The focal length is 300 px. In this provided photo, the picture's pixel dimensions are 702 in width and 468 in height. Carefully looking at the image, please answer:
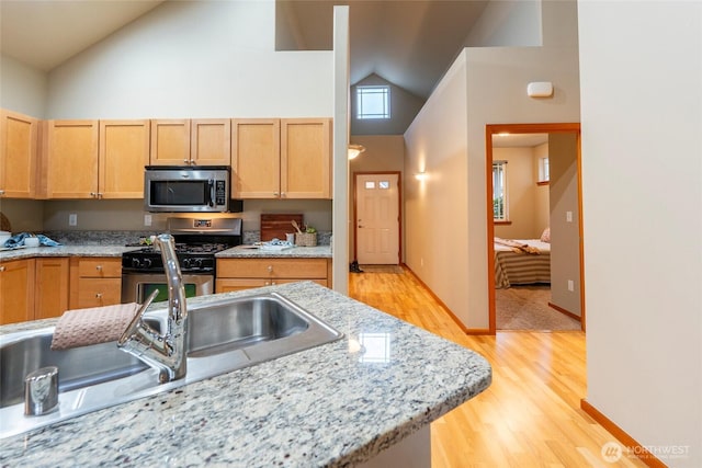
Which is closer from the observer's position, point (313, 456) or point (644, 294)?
point (313, 456)

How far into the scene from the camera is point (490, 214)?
2.82 metres

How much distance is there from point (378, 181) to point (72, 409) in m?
6.36

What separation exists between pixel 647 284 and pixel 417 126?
431 centimetres

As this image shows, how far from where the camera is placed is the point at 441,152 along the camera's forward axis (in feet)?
12.1

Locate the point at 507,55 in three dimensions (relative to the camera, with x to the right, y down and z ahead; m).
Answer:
(1.46, -1.67, 2.77)

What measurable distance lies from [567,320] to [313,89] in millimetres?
3604

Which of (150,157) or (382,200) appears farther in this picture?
(382,200)

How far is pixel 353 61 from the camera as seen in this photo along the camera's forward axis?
20.6 feet

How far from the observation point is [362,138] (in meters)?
6.53

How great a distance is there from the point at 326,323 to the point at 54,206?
3679 millimetres

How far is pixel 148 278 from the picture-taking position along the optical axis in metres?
2.29

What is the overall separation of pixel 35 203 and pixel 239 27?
2.68m

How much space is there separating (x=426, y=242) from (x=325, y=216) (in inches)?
85.3

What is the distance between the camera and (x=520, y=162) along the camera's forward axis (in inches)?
287

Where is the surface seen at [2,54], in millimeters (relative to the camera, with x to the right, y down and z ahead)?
(-3109, -1606, 2646)

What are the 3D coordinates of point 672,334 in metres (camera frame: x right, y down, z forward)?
(1.34, 0.42, 1.23)

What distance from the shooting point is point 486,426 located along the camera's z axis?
5.37 ft

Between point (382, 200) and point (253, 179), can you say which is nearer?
point (253, 179)

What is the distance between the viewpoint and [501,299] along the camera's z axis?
396cm

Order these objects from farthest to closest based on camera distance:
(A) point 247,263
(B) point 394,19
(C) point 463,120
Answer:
(B) point 394,19
(C) point 463,120
(A) point 247,263

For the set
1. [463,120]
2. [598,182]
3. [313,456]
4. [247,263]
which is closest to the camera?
[313,456]

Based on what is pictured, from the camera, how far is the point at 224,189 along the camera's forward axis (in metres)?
2.61
